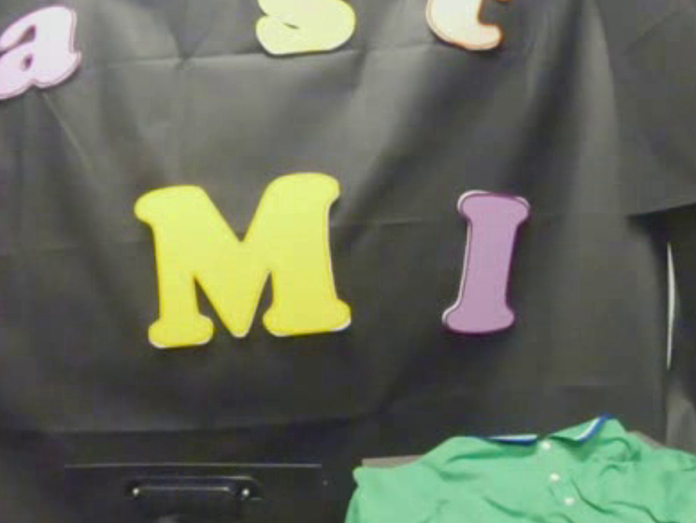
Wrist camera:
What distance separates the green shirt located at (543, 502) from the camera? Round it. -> Close to 47 cm.
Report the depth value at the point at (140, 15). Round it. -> It's about 102 cm away.
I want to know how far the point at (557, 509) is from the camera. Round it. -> Looks like 45 cm.
